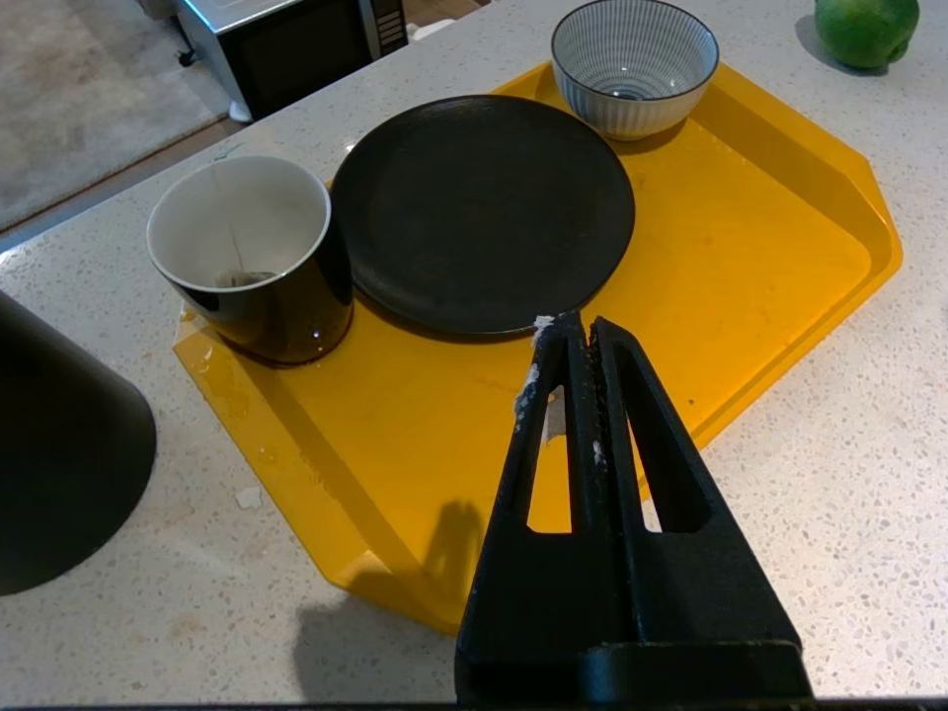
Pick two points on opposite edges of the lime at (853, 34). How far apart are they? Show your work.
Real size ≈ 6.9 cm
Edge pixels: (818, 34), (911, 34)
Apparent size = 911 − 818 = 93 px
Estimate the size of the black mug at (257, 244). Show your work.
Real size ≈ 11.5 cm
Edge pixels: (188, 175), (345, 332)
Apparent size = √((345 − 188)² + (332 − 175)²) = 222 px
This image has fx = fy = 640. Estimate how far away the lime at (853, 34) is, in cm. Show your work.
Depth = focal length × real size / apparent size = 640 × 6.9 / 93 = 47.5 cm
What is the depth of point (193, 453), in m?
0.369
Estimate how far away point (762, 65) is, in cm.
53.2
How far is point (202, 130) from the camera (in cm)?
180.0
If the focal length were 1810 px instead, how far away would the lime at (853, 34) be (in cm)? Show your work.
Depth = focal length × real size / apparent size = 1810 × 6.9 / 93 = 134.3 cm
